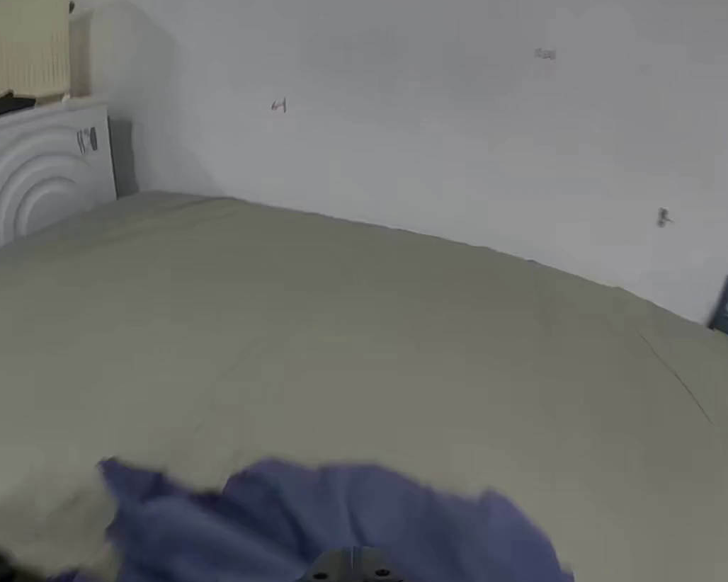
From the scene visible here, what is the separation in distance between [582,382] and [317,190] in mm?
826

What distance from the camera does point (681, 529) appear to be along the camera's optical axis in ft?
0.803

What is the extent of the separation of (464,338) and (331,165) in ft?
2.253

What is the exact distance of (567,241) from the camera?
864 millimetres

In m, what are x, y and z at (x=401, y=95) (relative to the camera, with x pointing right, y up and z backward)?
(0.087, 0.465, -0.893)

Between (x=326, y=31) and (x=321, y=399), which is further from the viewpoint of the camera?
(x=326, y=31)

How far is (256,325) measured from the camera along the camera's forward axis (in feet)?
1.561

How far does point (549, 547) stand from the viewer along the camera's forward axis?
0.216 m

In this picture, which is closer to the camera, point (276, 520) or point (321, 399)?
point (276, 520)

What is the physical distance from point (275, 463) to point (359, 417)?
9.4 cm

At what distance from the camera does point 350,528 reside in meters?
0.223

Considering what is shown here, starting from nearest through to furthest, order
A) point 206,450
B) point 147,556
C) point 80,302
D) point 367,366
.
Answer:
point 147,556
point 206,450
point 367,366
point 80,302

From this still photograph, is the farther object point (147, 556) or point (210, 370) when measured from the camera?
point (210, 370)

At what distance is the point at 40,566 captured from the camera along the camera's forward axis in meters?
0.173

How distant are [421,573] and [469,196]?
2.795ft

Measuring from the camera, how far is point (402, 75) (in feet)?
2.867

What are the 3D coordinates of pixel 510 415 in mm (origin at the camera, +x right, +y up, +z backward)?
(148, -119, -370)

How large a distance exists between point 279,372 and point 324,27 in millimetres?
901

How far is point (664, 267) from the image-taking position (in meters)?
0.782

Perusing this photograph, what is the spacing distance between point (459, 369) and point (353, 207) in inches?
27.41

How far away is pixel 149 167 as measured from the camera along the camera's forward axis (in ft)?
4.130

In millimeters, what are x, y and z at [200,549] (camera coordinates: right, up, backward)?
(-101, -152, -194)

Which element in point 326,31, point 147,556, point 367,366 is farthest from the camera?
point 326,31
